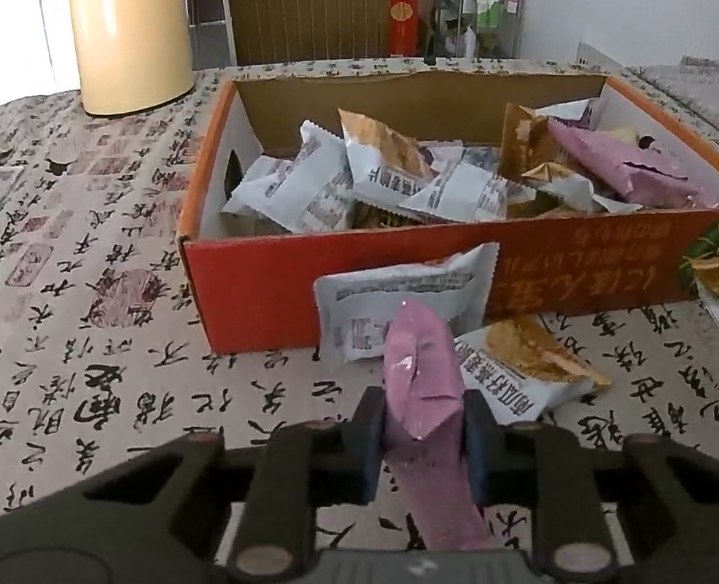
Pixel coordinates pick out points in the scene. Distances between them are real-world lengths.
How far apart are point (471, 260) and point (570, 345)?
0.085 m

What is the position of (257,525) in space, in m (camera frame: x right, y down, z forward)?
(-0.015, 0.032, 0.069)

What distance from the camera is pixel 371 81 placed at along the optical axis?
410 millimetres

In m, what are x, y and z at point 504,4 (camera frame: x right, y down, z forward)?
(0.548, -1.131, 1.874)

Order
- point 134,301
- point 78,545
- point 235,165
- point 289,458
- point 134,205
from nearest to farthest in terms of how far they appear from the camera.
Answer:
point 78,545 → point 289,458 → point 134,301 → point 235,165 → point 134,205

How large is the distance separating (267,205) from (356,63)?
465 millimetres

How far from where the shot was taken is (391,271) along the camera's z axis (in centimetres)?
22.9

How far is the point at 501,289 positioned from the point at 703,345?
0.422 ft

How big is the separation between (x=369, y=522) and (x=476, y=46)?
2.123 m

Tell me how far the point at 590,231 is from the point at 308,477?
0.208 metres

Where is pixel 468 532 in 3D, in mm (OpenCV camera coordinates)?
(28, 66, 136)

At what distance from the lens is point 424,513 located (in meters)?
0.135

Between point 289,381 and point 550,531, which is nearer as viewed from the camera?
point 550,531

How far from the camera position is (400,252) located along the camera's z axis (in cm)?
23.7

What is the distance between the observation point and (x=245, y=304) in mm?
250

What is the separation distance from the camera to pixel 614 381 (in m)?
0.251

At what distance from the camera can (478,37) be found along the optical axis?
1.950 meters

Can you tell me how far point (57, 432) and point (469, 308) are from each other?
20.9cm

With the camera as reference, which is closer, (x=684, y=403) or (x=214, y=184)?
(x=684, y=403)

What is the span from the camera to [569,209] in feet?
0.956

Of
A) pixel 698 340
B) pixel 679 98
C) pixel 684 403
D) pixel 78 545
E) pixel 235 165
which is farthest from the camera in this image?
pixel 679 98

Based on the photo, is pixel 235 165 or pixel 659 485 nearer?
pixel 659 485

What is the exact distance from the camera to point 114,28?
491mm
